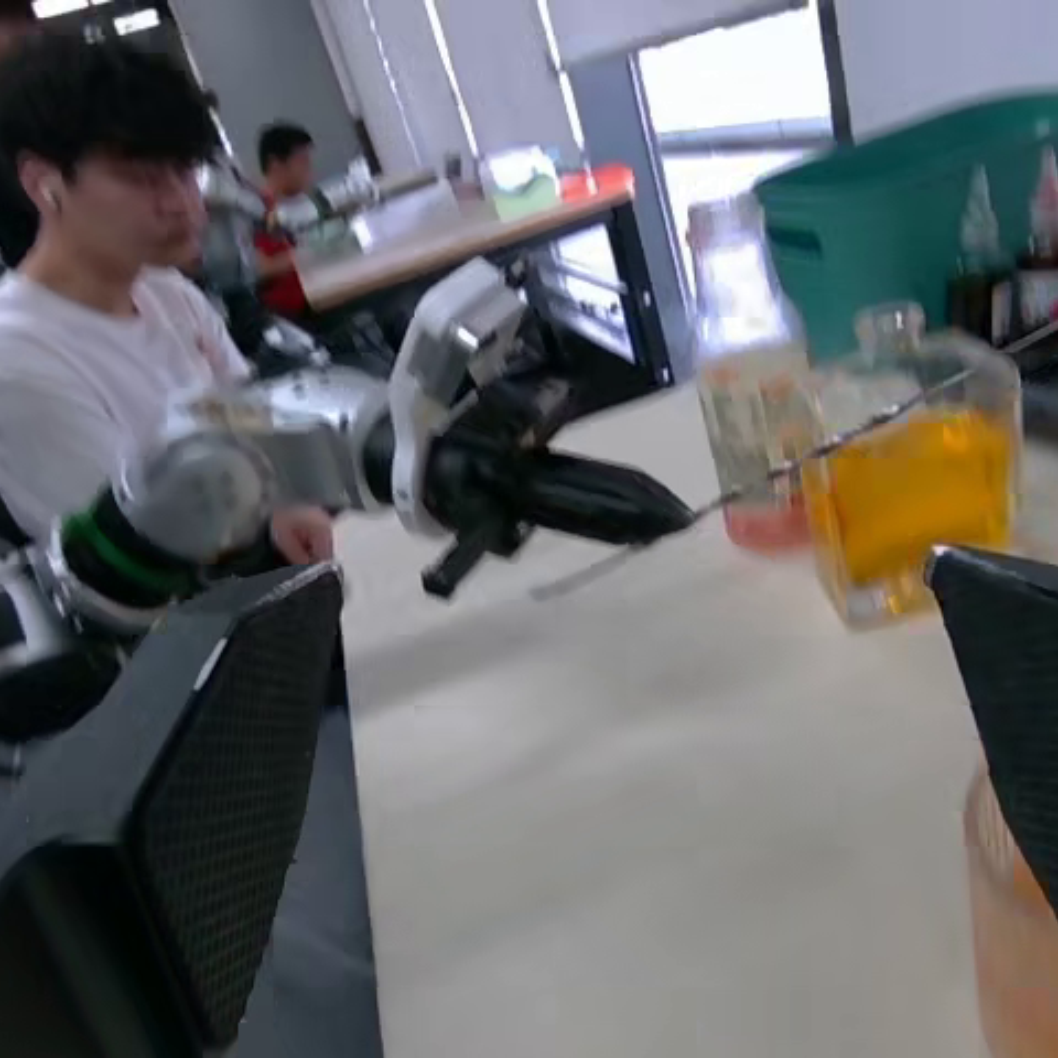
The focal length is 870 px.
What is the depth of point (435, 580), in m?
0.356
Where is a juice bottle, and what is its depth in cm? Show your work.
Pixel: (754, 364)
Endpoints: (741, 197), (766, 551)
Size in the image = sqrt((766 - 741)**2 + (551 - 197)**2) = 355 px
Real size ~ 19.0 cm
Distance from the camera = focal length * real size / size in the image = 870 * 19.0 / 355 = 46.6 cm
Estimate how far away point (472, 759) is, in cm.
40.6
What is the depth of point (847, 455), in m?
0.384
